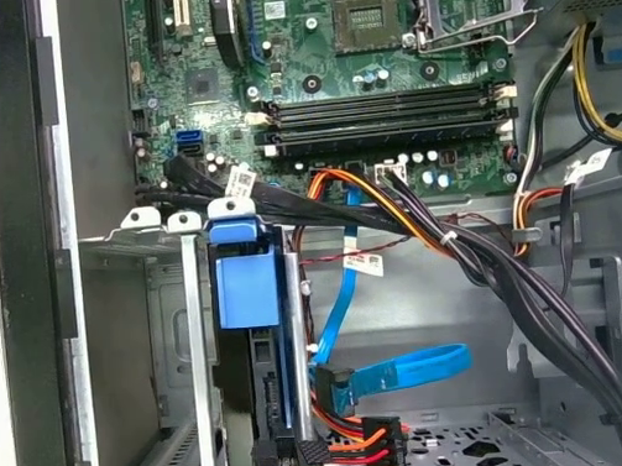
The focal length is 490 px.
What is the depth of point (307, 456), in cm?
14.9
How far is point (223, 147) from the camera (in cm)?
32.1
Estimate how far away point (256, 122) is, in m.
0.303
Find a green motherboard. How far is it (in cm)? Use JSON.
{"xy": [323, 50], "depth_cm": 31.6}
